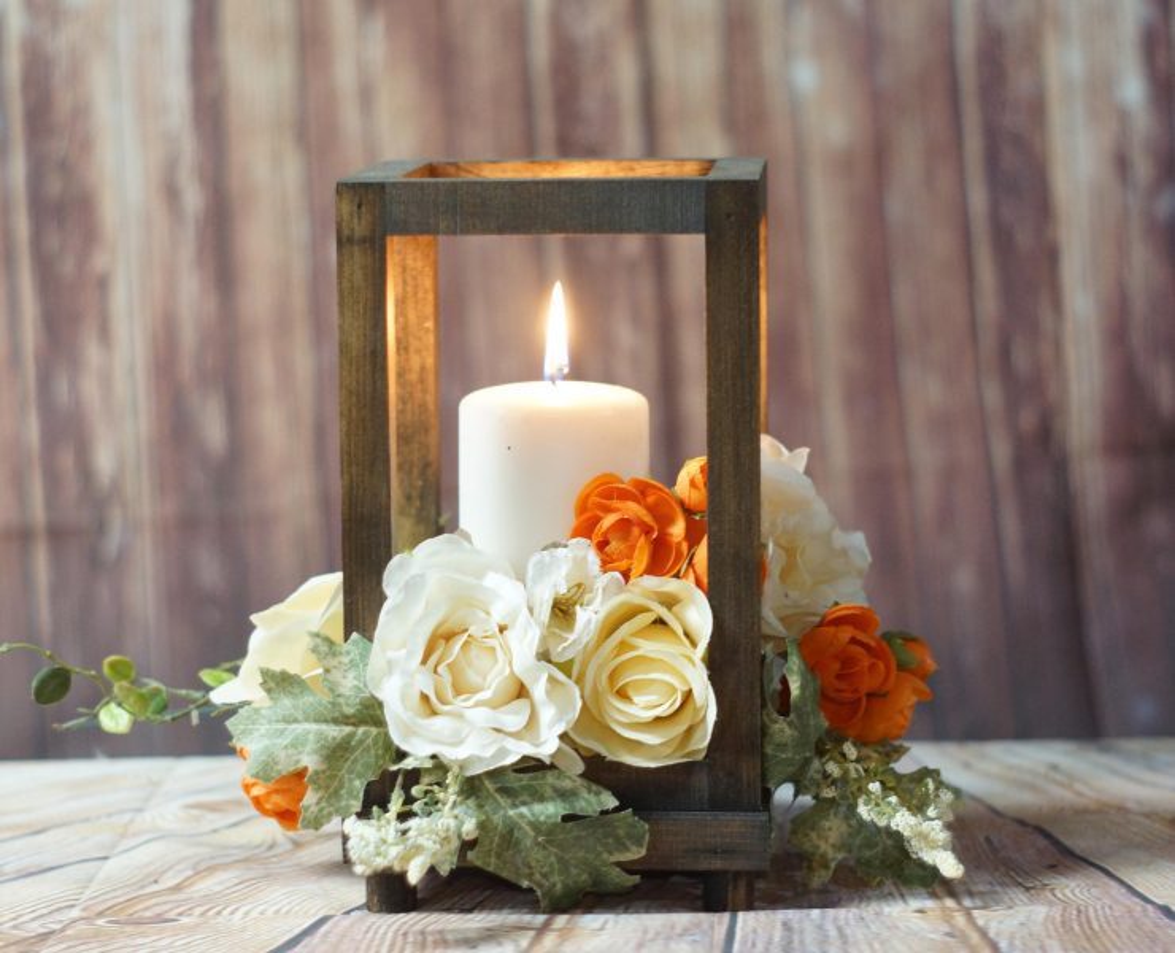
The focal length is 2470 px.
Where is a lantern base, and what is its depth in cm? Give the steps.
Location: (666, 852)
Edge pixels: (367, 893), (770, 842)
Apparent size = sqrt((770 - 367)^2 + (893 - 842)^2) = 406 px
Real size ≈ 15.5 cm
Distance from the camera = focal length * real size / apparent size = 2470 * 15.5 / 406 = 94.3 cm
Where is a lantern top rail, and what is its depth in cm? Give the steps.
Location: (554, 194)
Edge pixels: (339, 188), (764, 191)
Apparent size = sqrt((764 - 339)^2 + (191 - 188)^2) = 425 px
Real size ≈ 16.0 cm
Distance from the camera = focal length * real size / apparent size = 2470 * 16.0 / 425 = 93.0 cm
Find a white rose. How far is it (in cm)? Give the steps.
Location: (466, 661)
Edge pixels: (415, 550), (510, 763)
Apparent size = sqrt((510 - 415)^2 + (763 - 550)^2) = 233 px
Real size ≈ 8.7 cm
Distance from the camera = focal length * real size / apparent size = 2470 * 8.7 / 233 = 92.2 cm
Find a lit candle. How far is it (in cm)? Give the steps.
Location: (543, 450)
Edge pixels: (473, 542), (591, 383)
Apparent size = sqrt((591 - 473)^2 + (542 - 383)^2) = 198 px
Real size ≈ 7.9 cm
Distance from the camera = focal length * real size / apparent size = 2470 * 7.9 / 198 = 98.6 cm
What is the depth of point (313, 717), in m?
0.944
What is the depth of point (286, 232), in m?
1.225
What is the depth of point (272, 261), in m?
1.227
